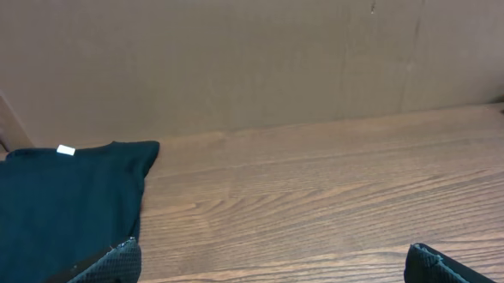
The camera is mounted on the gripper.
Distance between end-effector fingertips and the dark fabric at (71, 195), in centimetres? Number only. 38.9
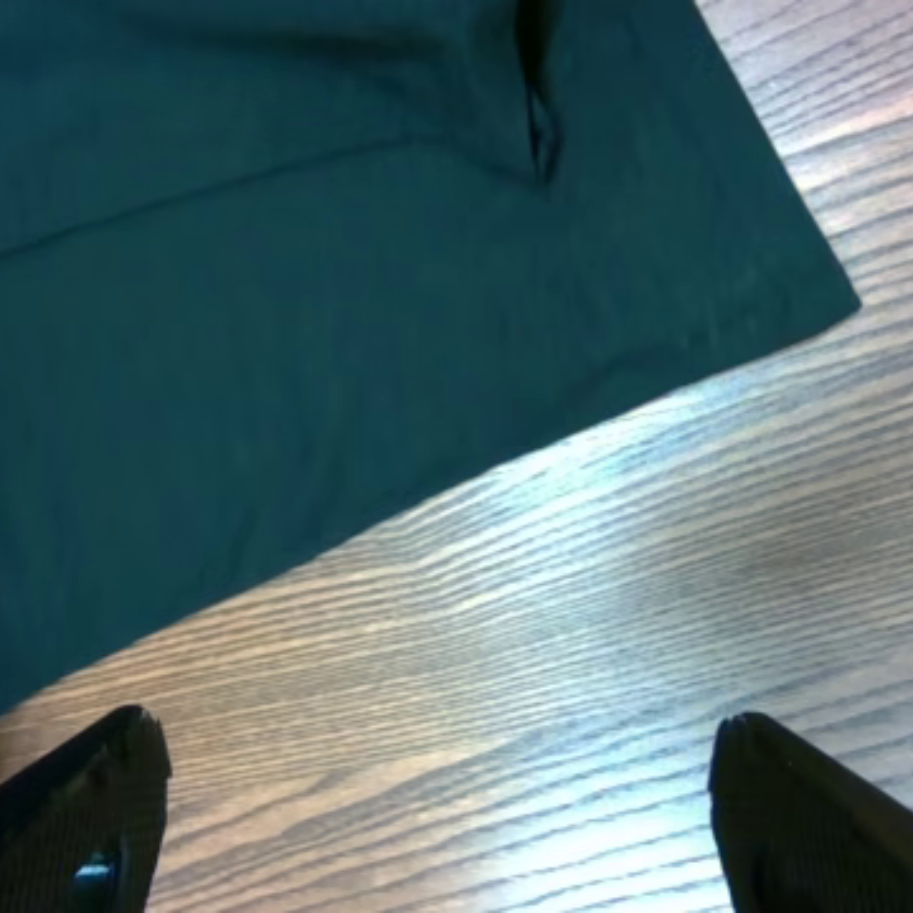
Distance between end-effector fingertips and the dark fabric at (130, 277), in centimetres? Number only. 28.8
